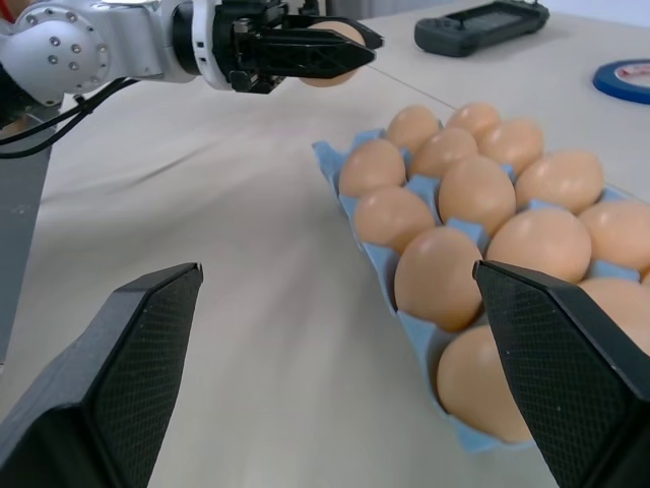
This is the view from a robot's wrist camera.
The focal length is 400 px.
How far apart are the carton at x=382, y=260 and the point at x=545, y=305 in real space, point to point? 120 mm
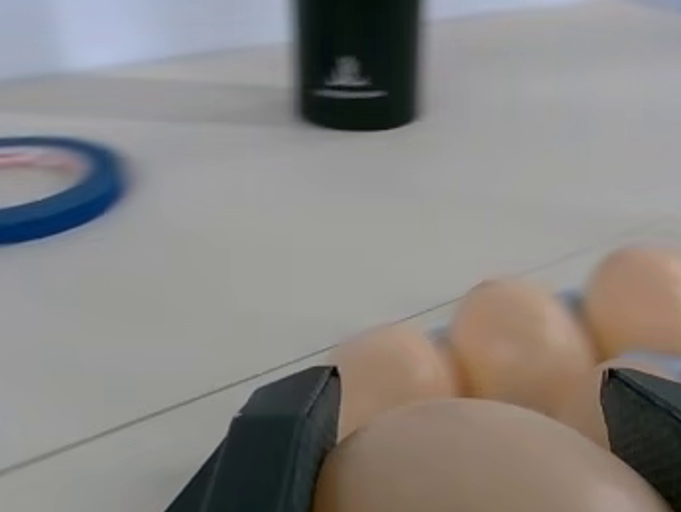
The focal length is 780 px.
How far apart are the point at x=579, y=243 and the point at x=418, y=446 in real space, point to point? 289 mm
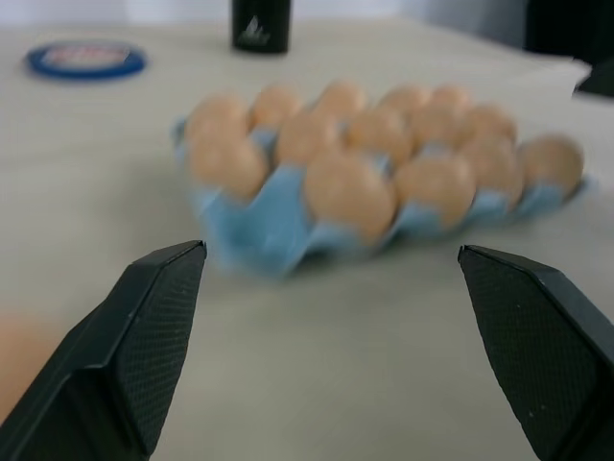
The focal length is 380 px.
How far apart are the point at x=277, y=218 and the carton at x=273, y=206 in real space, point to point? 7 mm
